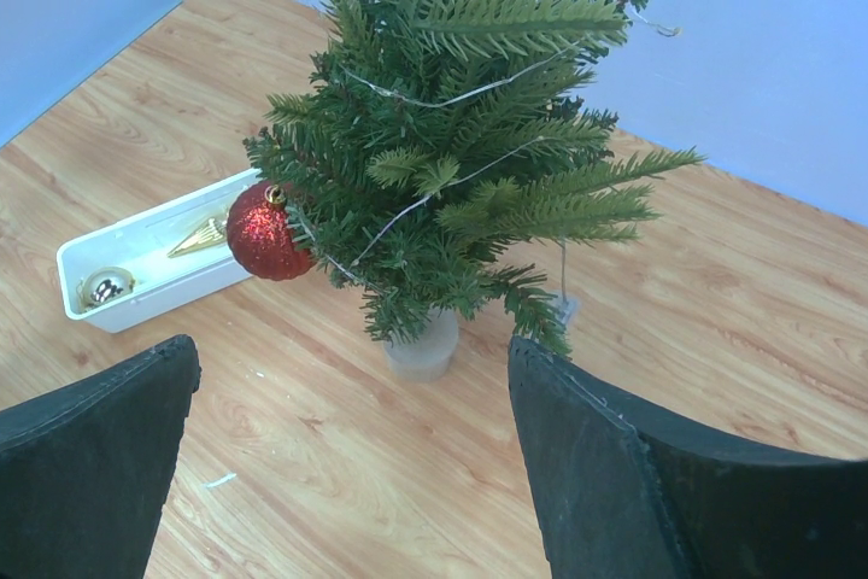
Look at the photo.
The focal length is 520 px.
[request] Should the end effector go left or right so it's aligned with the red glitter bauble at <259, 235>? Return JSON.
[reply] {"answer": "left"}
